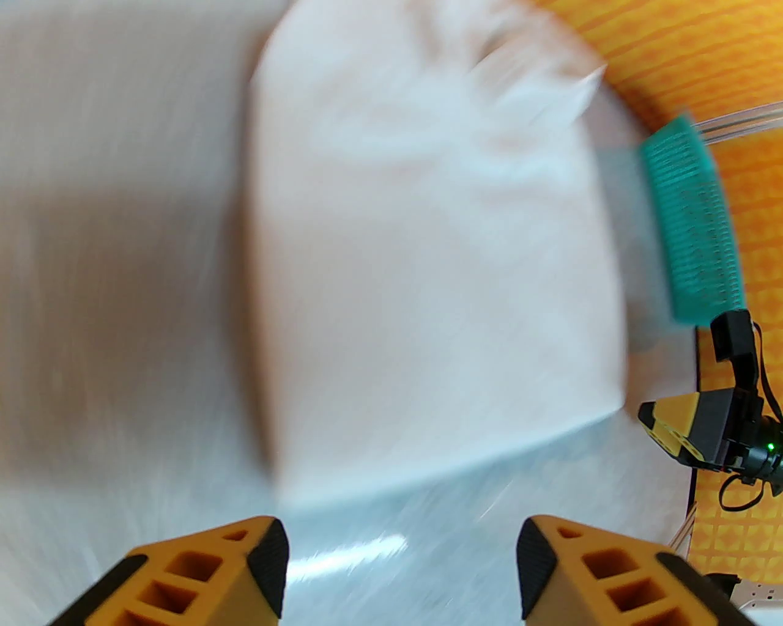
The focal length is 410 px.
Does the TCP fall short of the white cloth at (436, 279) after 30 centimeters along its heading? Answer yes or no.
No.
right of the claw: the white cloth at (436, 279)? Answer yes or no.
Yes.
